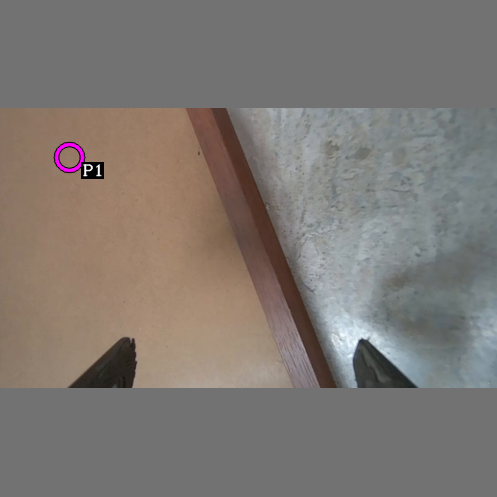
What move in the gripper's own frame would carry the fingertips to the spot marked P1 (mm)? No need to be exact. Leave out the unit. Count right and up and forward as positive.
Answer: (-144, 44, 134)
